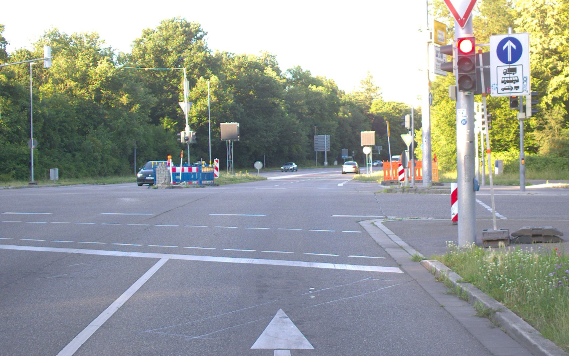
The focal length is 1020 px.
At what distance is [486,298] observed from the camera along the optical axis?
1016cm

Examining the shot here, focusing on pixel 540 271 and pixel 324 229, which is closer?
pixel 540 271

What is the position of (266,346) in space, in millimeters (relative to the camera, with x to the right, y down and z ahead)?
(-129, 1357, 8097)

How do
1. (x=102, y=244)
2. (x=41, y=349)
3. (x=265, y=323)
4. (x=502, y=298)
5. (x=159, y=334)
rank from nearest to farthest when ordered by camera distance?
(x=41, y=349) < (x=159, y=334) < (x=265, y=323) < (x=502, y=298) < (x=102, y=244)

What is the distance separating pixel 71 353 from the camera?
304 inches

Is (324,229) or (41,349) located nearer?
(41,349)

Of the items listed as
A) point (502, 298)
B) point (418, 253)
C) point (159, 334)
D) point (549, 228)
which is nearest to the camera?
point (159, 334)

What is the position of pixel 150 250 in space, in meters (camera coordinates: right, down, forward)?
(-2.04, 1.17, 15.68)

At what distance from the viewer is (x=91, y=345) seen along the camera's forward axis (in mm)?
8100

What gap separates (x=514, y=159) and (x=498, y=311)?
55858mm

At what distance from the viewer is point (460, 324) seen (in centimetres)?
907

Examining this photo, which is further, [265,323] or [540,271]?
[540,271]

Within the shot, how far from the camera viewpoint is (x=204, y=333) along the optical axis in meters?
8.62

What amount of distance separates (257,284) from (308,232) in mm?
7033

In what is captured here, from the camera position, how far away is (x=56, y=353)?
7741 millimetres

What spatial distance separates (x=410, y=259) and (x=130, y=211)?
12.5 m

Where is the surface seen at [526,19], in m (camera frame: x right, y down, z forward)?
(18.05, -11.36, 75.14)

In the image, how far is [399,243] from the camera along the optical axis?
16987 millimetres

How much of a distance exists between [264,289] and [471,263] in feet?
9.26

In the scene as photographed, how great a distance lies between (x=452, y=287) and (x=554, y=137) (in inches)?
2210

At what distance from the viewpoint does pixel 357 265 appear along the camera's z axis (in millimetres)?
13592

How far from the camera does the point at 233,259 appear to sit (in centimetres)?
1439

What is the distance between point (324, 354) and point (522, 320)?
2125 mm
